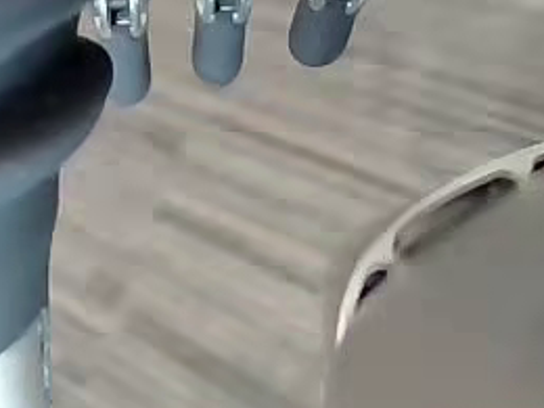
<question>What depth does the camera see the surface at 319,120 at?</question>
<answer>585 mm</answer>
<question>Tell me how far into the scene the surface at 229,51 sits, measured from the camera.</question>
<answer>190 mm</answer>
<question>which is nearer, the surface at 522,224 or the surface at 114,358</question>
<answer>the surface at 522,224</answer>
<question>The surface at 157,193 — depth?</question>
<answer>620 mm</answer>
<question>Roughly how far is the surface at 157,193 from the surface at 522,224 in the actual scene?</question>
<answer>497 mm</answer>
<question>Compute the depth of the surface at 34,122 in camera coordinates.</question>
<answer>57 mm</answer>
<question>How far into the scene is the surface at 457,86, counting from the camera?</question>
<answer>562 mm</answer>
